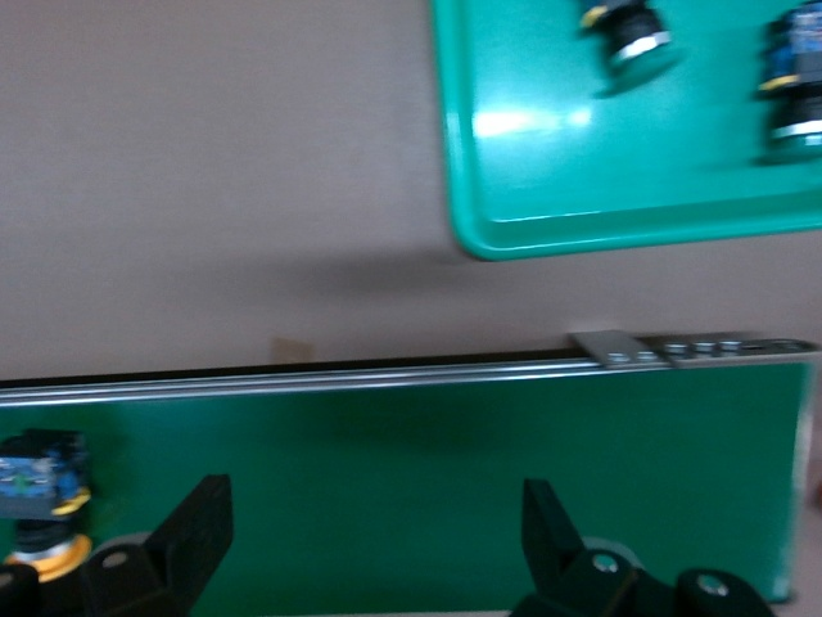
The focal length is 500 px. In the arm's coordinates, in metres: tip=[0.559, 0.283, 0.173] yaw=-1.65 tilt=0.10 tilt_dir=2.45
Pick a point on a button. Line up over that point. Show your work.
Button: at (39, 508)
Going straight down, the gripper lands at: (403, 382)
Error right in the picture ~ -0.206 m
Error up in the picture ~ -0.071 m
Picture right, in the arm's axes = (cos(yaw), sin(yaw)) = (cos(-1.65), sin(-1.65)) = (-0.079, -0.997)
Picture up, in the arm's axes = (-sin(yaw), cos(yaw)) = (0.997, -0.079)
Move = error right * picture right + error up * picture up = -0.206 * (-0.079, -0.997) + (-0.071) * (0.997, -0.079) = (-0.055, 0.211) m
New position = tip + move = (0.559, 0.283) + (-0.055, 0.211) = (0.504, 0.494) m
Length of the move = sqrt((-0.055)**2 + 0.211**2) = 0.218 m
Lined up already (within 0.02 m)? 0.218 >= 0.02, so no
